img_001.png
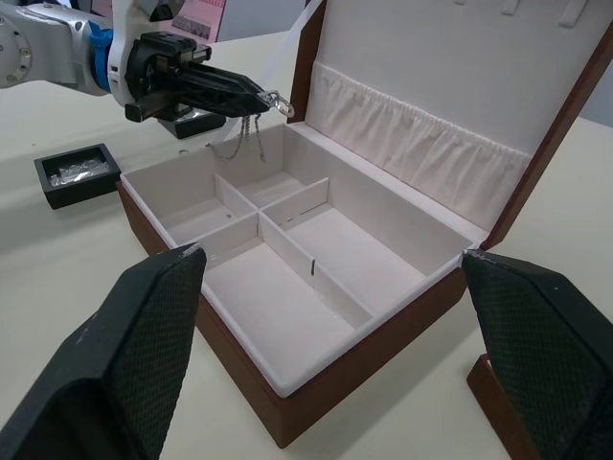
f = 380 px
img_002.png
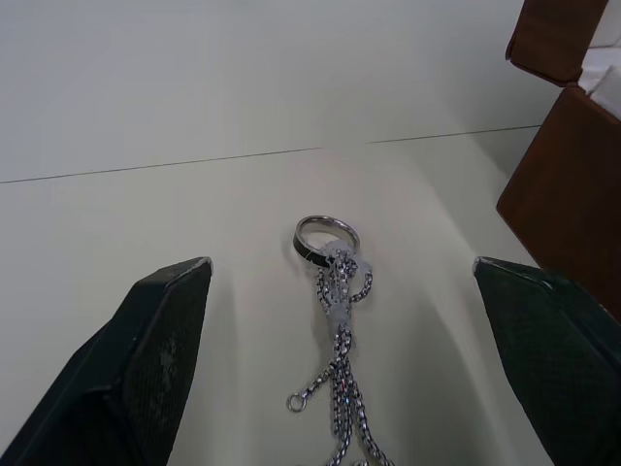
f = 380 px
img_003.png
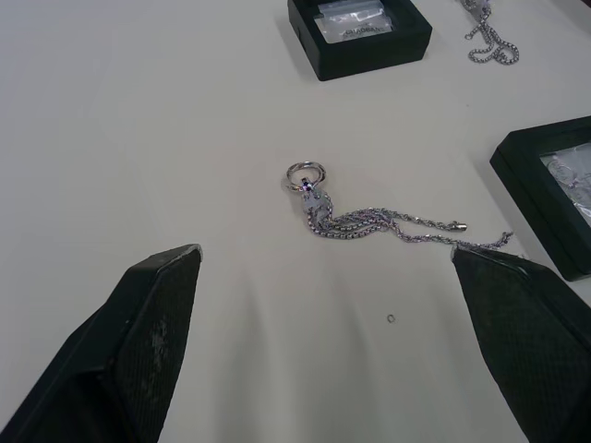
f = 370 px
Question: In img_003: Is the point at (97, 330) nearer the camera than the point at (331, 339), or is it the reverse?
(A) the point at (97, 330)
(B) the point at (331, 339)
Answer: A

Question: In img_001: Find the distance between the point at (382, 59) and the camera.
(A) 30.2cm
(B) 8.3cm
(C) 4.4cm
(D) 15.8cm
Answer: A

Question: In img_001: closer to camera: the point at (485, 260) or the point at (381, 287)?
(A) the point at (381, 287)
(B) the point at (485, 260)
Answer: B

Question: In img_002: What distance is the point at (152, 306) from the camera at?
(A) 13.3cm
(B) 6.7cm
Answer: B

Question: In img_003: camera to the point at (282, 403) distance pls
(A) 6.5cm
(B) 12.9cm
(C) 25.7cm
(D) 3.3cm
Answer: B

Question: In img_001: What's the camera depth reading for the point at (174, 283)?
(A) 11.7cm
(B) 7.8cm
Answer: B

